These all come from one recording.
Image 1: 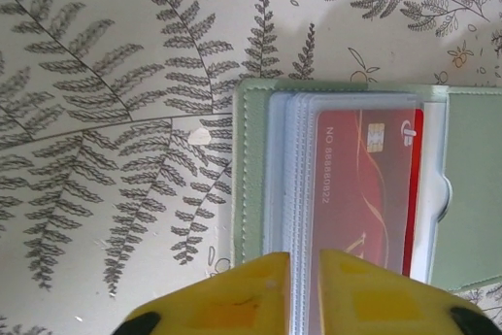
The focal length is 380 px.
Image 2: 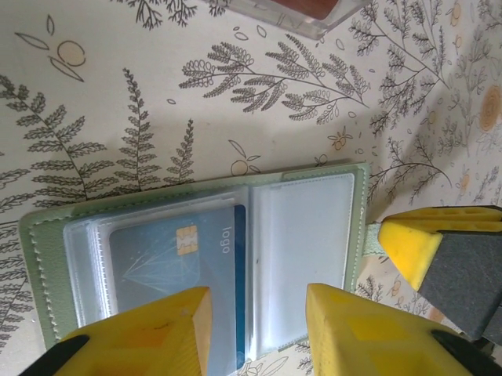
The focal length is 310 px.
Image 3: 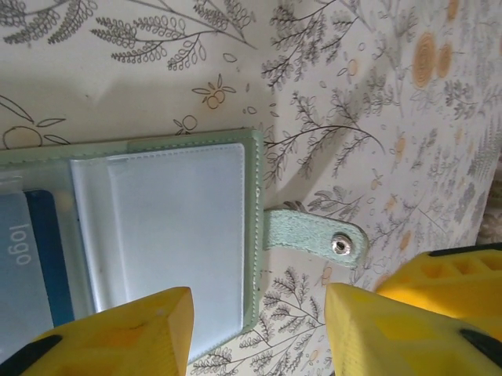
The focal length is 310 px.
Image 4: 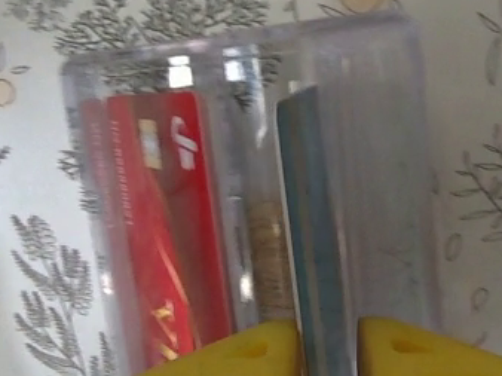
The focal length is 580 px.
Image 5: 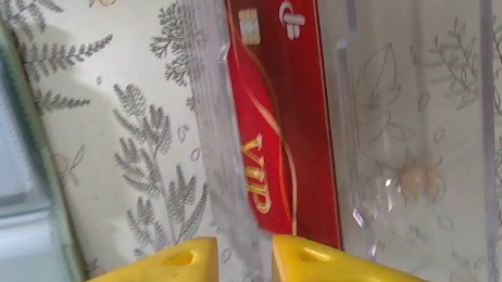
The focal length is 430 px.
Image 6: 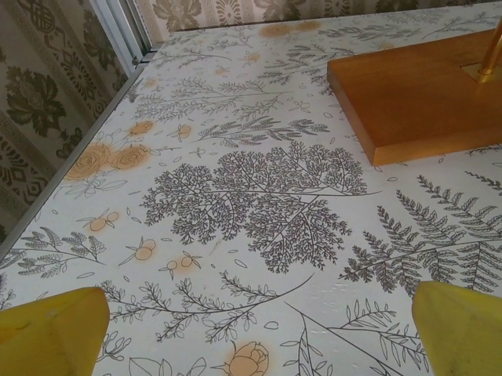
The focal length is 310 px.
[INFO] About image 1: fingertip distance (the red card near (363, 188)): 57 millimeters
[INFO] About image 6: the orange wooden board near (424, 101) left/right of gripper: right
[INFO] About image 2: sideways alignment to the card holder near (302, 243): 23 millimeters right
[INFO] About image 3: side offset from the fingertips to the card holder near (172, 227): 32 millimeters left
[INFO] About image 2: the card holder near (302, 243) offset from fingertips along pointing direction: 60 millimeters
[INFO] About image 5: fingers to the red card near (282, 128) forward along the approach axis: 48 millimeters
